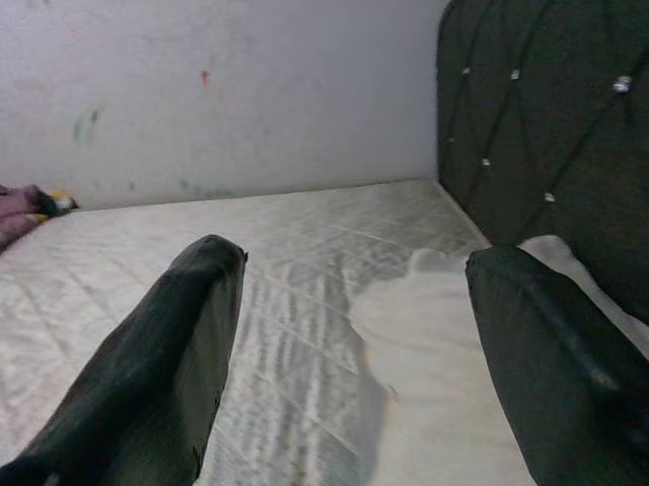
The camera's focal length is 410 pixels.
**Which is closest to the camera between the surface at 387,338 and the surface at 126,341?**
surface at 126,341

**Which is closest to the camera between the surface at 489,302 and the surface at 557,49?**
surface at 489,302

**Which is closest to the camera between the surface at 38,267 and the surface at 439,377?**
surface at 439,377

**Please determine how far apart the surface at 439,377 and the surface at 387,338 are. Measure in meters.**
0.111

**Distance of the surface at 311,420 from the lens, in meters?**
0.524

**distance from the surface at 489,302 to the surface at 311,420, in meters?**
0.486

